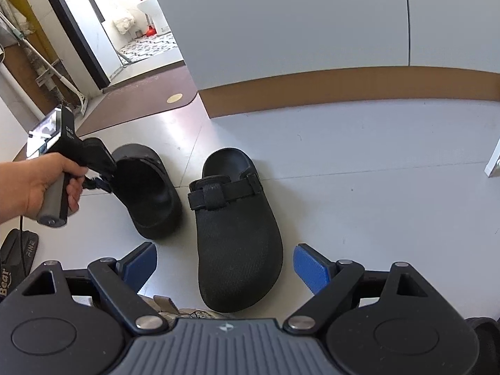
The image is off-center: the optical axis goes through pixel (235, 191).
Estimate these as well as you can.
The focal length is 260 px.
Q1. Estimate where the dark slipper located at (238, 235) is relative to the camera in 3D, returning x, y, z in cm with axes x forward, y right, z down.
A1. (33.7, 1.4, 6.5)

Q2. In cm, what is the displacement from the camera's optical center to the brown doormat? Use the axes x forward, y right, z down.
A2. (89.8, -21.9, -35.4)

